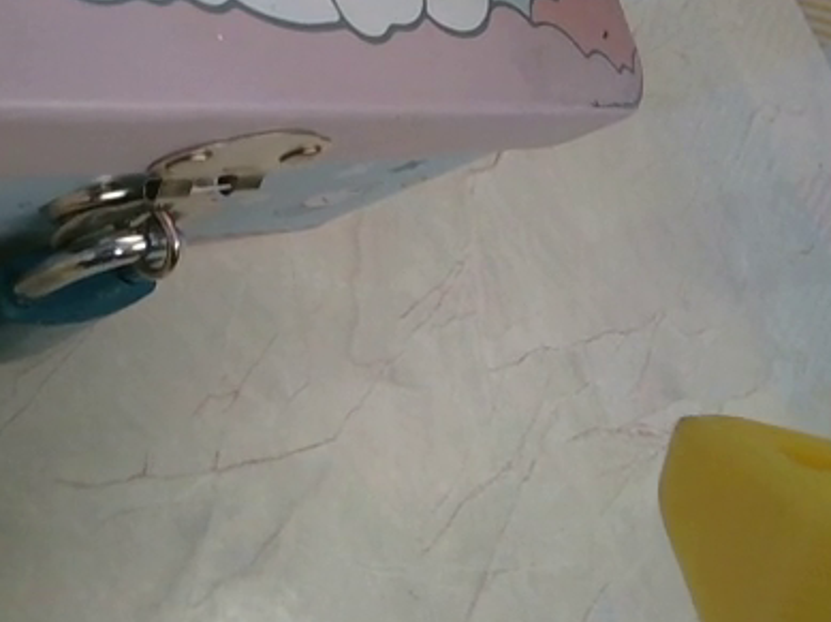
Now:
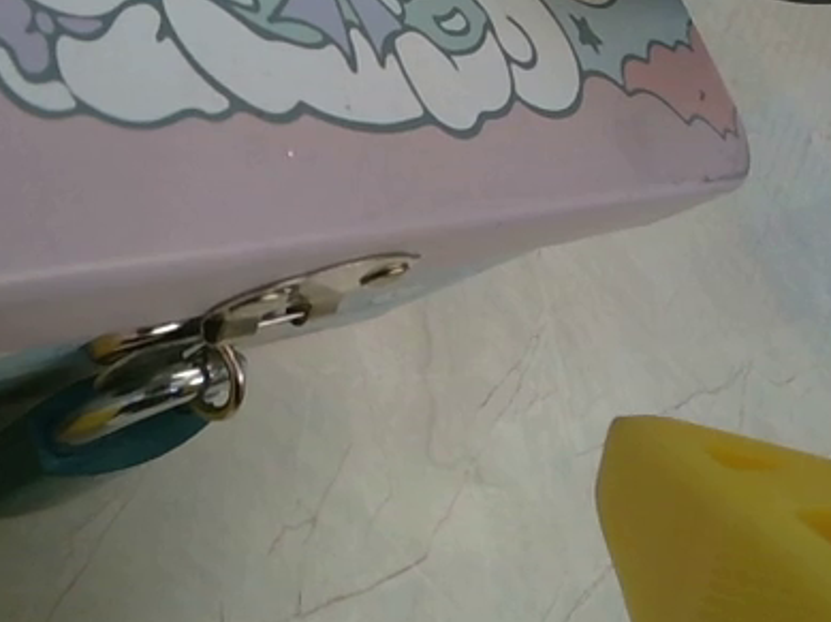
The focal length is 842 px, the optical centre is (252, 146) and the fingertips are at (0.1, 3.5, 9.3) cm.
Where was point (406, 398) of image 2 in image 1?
[332, 301]
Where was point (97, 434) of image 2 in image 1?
[51, 287]
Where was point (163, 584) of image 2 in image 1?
[95, 428]
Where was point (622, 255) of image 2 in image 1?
[553, 202]
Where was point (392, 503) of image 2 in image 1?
[309, 388]
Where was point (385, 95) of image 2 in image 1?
[307, 0]
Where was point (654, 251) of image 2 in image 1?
[585, 202]
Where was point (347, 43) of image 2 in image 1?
out of view
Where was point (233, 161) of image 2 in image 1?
[172, 38]
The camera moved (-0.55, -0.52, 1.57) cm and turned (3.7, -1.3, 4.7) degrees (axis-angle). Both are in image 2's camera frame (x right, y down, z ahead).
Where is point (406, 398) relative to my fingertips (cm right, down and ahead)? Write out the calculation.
Match in image 1: (332, 301)
Lens distortion: small
Without the rotation = (332, 301) rotated by (-3.7, 1.3, -4.7) degrees = (367, 350)
Parallax in y = 350 - 398 = -48 px
Pixels from centre = 350 - 146 = 204 px
Depth = (focal length · move down - pixels from centre · move ahead) / parallax = (842 · (-0.52) - 204 · 1.57) / (-48) = (-437.84 - 320.28) / (-48) = -758.12 / (-48) = 15.8 cm
Right of the camera = (x - centre x) · depth / focal length = (406 - 252) · 15.8 / 842 = 2.9 cm
Down from the camera = (y - centre y) · depth / focal length = (398 - 146) · 15.8 / 842 = 4.7 cm
Offset = (right, down, depth) - fingertips = (2.9, 4.7, 15.8) - (0.1, 3.5, 9.3) = (2.8, 1.2, 6.5) cm
Would the fingertips close on that exact spot? no
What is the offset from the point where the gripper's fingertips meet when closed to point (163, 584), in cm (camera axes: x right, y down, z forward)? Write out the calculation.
Match in image 1: (95, 428)
Lens distortion: small
Without the rotation = (95, 428) rotated by (-3.7, 1.3, -4.7) degrees = (137, 500)
Parallax in y = 500 - 584 = -84 px
Pixels from centre = 500 - 146 = 354 px
Depth = (focal length · move down - pixels from centre · move ahead) / parallax = (842 · (-0.52) - 354 · 1.57) / (-84) = (-437.84 - 555.78) / (-84) = -993.62 / (-84) = 11.8 cm
Right of the camera = (x - centre x) · depth / focal length = (163 - 252) · 11.8 / 842 = -1.2 cm
Down from the camera = (y - centre y) · depth / focal length = (584 - 146) · 11.8 / 842 = 6.1 cm
Offset = (right, down, depth) - fingertips = (-1.2, 6.1, 11.8) - (0.1, 3.5, 9.3) = (-1.3, 2.6, 2.5) cm
Would the fingertips close on that exact spot? no
